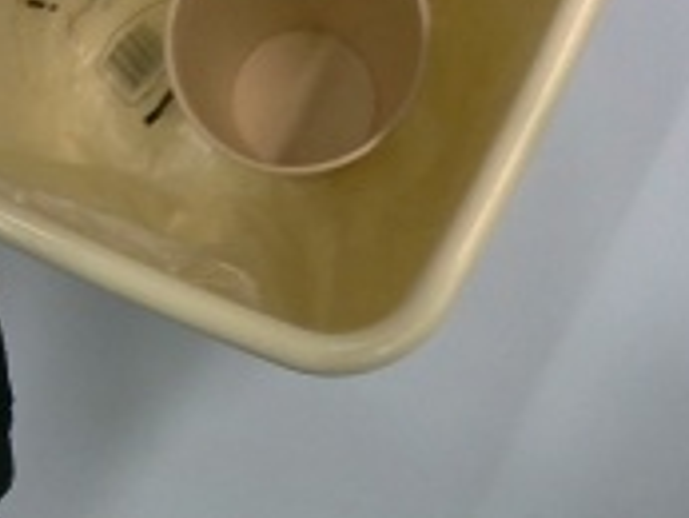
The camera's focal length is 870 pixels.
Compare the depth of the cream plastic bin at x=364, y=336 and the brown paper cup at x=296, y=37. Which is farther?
brown paper cup

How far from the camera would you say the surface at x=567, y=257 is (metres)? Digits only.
0.33

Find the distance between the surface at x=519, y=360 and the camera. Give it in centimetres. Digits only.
33

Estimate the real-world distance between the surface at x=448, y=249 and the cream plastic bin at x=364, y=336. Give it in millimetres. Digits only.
25

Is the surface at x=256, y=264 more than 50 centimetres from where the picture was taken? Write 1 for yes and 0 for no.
0

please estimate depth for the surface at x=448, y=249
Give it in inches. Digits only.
7

